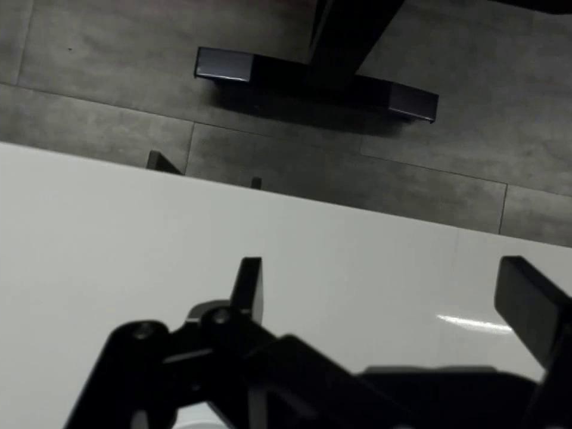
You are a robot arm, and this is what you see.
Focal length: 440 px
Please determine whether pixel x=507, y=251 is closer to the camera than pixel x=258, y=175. yes
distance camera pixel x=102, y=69 1.18 m
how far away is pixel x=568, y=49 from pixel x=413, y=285 1.33 m
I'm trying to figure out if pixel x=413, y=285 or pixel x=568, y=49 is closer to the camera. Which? pixel x=413, y=285
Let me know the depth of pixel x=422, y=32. 1.27 m
